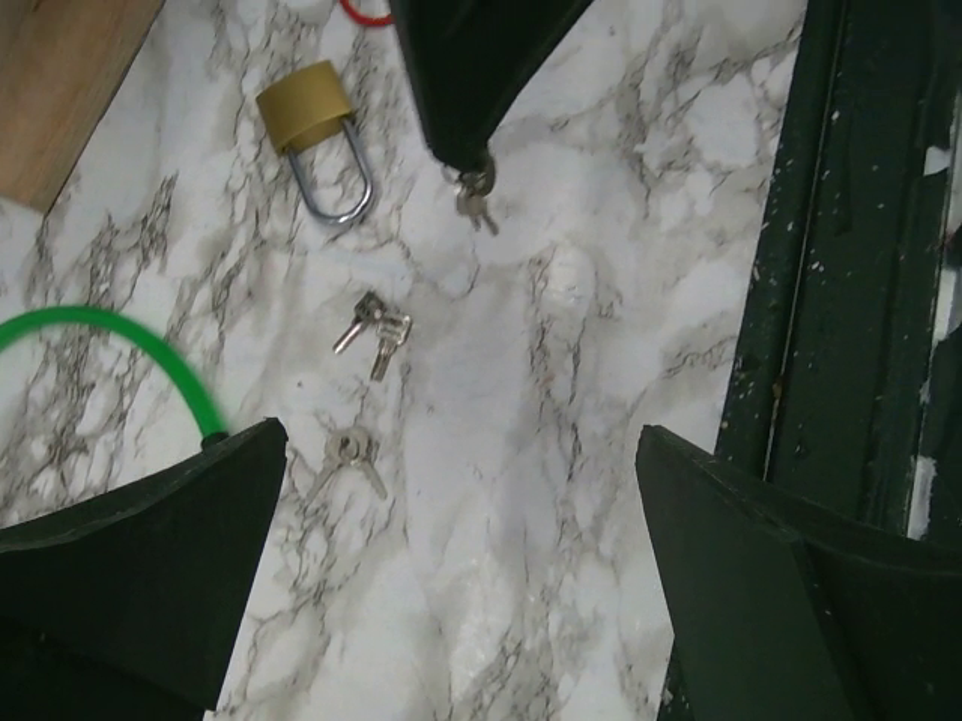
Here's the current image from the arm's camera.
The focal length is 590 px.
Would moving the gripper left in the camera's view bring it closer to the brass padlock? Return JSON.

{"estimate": "yes"}

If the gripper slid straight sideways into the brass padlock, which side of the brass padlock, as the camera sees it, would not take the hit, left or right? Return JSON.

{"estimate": "left"}

